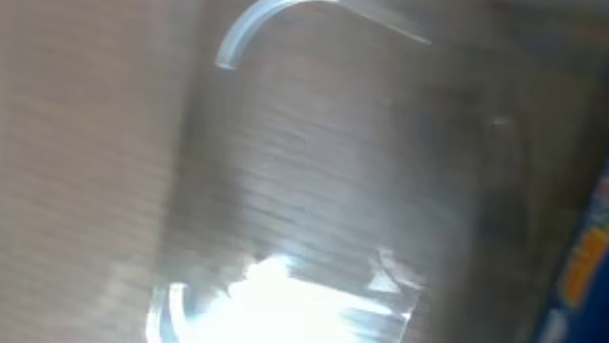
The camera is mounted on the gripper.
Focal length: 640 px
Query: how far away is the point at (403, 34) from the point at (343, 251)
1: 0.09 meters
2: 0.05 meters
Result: 2: 0.05 meters
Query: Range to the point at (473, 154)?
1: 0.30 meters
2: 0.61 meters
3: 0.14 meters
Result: 3: 0.14 meters
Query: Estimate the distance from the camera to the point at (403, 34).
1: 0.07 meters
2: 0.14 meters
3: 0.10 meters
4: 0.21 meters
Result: 2: 0.14 meters
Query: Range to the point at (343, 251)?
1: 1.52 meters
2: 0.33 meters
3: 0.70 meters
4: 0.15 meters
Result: 4: 0.15 meters
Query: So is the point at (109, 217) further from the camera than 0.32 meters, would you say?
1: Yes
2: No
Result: 2: No
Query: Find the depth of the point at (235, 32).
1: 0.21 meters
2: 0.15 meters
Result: 2: 0.15 meters
